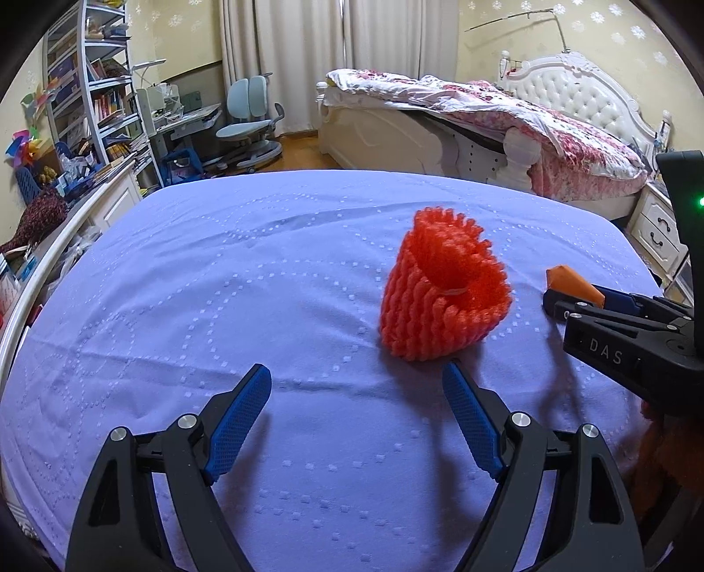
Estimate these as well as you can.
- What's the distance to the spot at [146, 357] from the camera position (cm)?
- 14.0 cm
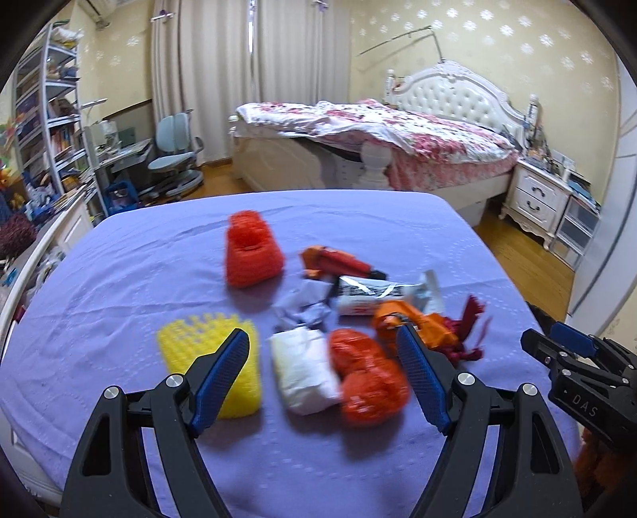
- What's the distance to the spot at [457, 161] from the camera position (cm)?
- 85.9 cm
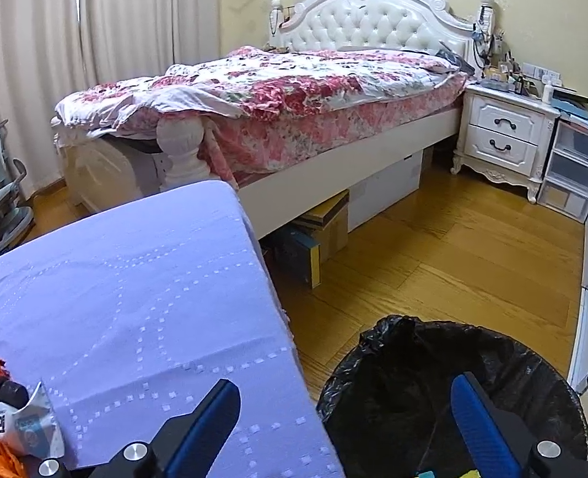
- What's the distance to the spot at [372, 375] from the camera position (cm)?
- 30.3 cm
